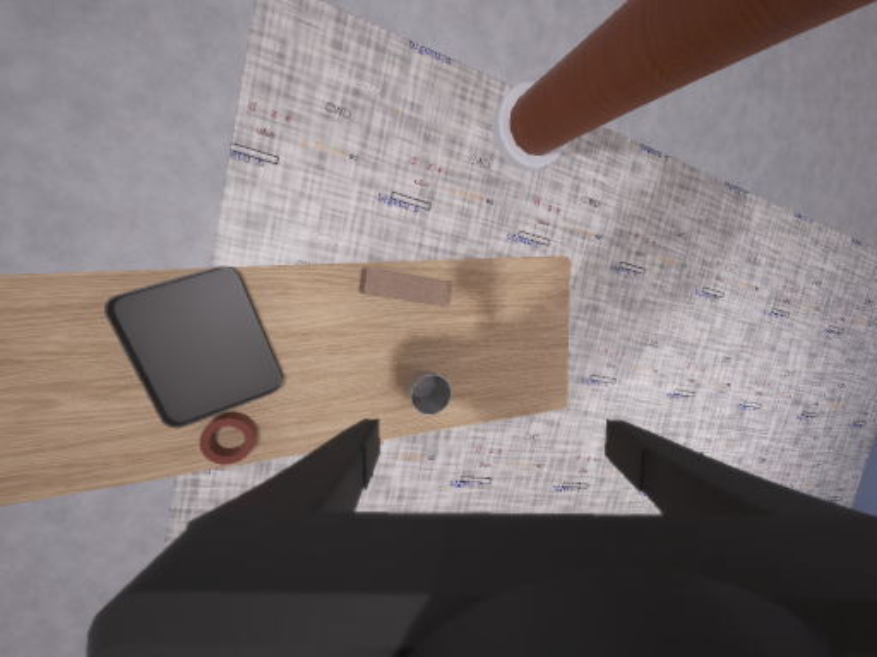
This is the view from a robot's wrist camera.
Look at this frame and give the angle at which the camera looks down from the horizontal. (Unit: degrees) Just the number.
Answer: 71
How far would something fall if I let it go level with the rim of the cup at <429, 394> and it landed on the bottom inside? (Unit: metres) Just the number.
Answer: 0.040
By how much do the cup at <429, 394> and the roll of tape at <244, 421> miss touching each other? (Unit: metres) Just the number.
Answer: 0.161
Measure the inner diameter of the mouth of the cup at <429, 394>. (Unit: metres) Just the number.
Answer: 0.043
